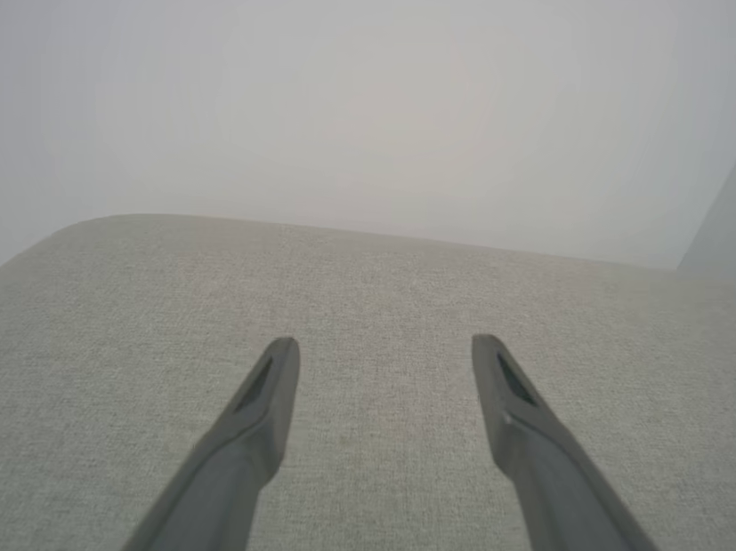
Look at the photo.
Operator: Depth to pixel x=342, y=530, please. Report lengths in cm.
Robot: About 20.1 centimeters
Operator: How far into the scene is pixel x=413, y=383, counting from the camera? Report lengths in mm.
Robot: About 278 millimeters
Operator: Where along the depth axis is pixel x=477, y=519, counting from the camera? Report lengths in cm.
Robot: About 20.9 centimeters
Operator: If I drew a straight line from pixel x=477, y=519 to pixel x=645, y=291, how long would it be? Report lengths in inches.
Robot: About 13.0 inches
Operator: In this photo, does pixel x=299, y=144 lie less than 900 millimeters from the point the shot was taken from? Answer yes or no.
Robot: Yes
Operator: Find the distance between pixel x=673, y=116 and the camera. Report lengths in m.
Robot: About 0.611 meters
